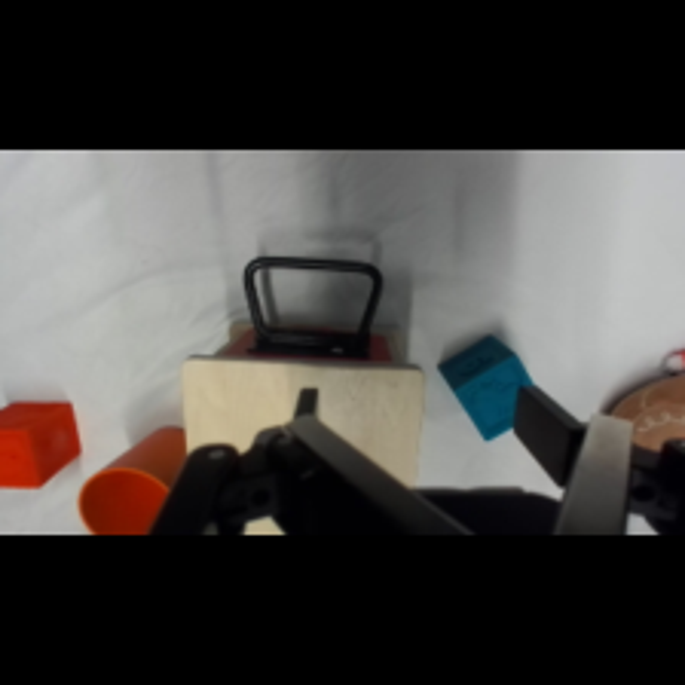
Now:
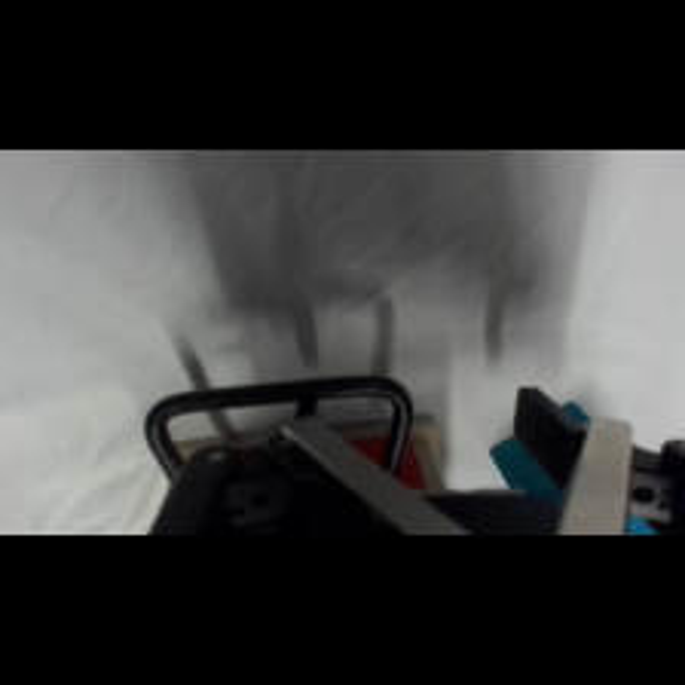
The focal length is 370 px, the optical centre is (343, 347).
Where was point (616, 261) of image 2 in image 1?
[506, 238]
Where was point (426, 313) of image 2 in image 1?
[400, 253]
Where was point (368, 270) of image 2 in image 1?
[370, 223]
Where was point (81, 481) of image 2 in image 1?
[175, 338]
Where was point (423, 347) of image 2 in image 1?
[397, 275]
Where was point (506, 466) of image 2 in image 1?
[445, 370]
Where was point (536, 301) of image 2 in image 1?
[463, 256]
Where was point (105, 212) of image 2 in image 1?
[248, 173]
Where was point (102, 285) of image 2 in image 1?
[234, 210]
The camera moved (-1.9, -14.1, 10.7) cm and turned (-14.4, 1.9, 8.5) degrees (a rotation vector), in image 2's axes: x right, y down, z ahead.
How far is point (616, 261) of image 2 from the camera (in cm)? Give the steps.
Match in image 1: (506, 238)
Lens distortion: small
Corrected for the turn = (506, 238) rotated by (14.4, -1.9, -8.5) degrees = (484, 103)
Parallax in y = 103 − 261 = -158 px
Pixels from centre = 103 − 347 = -244 px
Depth = (focal length × move down − pixels from centre × move ahead) / parallax = (370 × (-14.1) − (-244) × 10.7) / (-158) = (-5217 − (-2610.8)) / (-158) = -2606.2 / (-158) = 16.5 cm
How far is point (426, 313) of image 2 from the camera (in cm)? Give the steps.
Match in image 1: (400, 253)
Lens distortion: small
Corrected for the turn = (400, 253) rotated by (14.4, -1.9, -8.5) degrees = (370, 138)
Parallax in y = 138 − 313 = -175 px
Pixels from centre = 138 − 347 = -209 px
Depth = (focal length × move down − pixels from centre × move ahead) / parallax = (370 × (-14.1) − (-209) × 10.7) / (-175) = (-5217 − (-2236.3)) / (-175) = -2980.7 / (-175) = 17.0 cm
